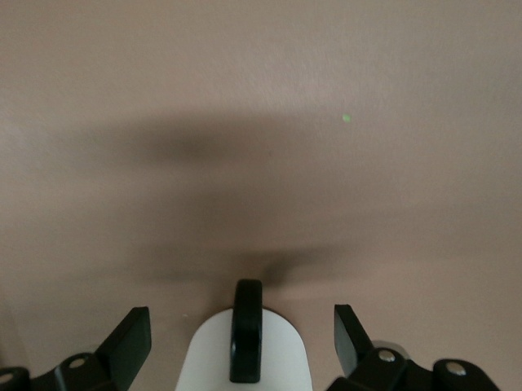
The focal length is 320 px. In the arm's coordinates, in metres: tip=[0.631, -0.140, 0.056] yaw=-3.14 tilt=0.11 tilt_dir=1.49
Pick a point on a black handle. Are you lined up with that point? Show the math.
Black handle: pixel (246, 342)
Spot straight below the gripper: (245, 285)
Offset right in the picture ≈ 0.003 m
Offset up in the picture ≈ -0.017 m
Picture right, in the arm's axes = (cos(yaw), sin(yaw)) = (cos(-3.14), sin(-3.14)) = (-1.000, -0.002)
Picture up, in the arm's axes = (-sin(yaw), cos(yaw)) = (0.002, -1.000)
Move = offset right · picture right + offset up · picture up = 0.003 · (-1.000, -0.002) + (-0.017) · (0.002, -1.000) = (-0.003, 0.017) m
Target = tip + move = (0.631, -0.140) + (-0.003, 0.017) = (0.628, -0.123) m
Length of the move = √((-0.003)² + 0.017²) = 0.017 m
Lined up (within 0.02 m)? 0.017 < 0.02, so yes
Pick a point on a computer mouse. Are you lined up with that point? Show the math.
Computer mouse: pixel (276, 359)
Spot straight below the gripper: (245, 285)
Offset right in the picture ≈ 0.019 m
Offset up in the picture ≈ -0.042 m
Picture right, in the arm's axes = (cos(yaw), sin(yaw)) = (cos(-3.14), sin(-3.14)) = (-1.000, -0.002)
Picture up, in the arm's axes = (-sin(yaw), cos(yaw)) = (0.002, -1.000)
Move = offset right · picture right + offset up · picture up = 0.019 · (-1.000, -0.002) + (-0.042) · (0.002, -1.000) = (-0.019, 0.042) m
Target = tip + move = (0.631, -0.140) + (-0.019, 0.042) = (0.612, -0.098) m
Length of the move = √((-0.019)² + 0.042²) = 0.046 m
Lined up (within 0.02 m)? 0.046 ≥ 0.02, so no
